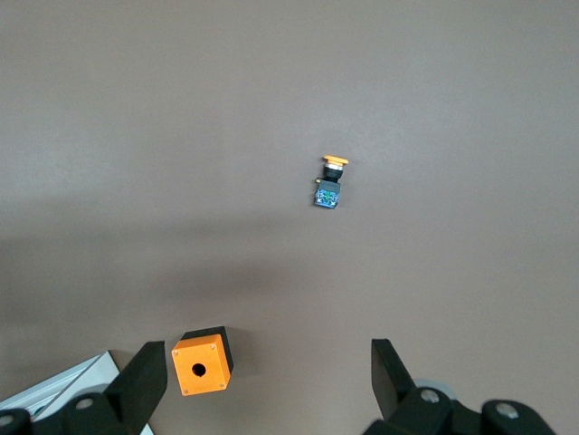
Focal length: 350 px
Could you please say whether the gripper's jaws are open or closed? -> They are open.
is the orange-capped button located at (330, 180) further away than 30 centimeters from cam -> Yes.
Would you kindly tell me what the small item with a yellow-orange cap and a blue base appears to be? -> It appears to be a push-button switch.
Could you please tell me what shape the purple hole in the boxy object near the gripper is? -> The hole is black, and round.
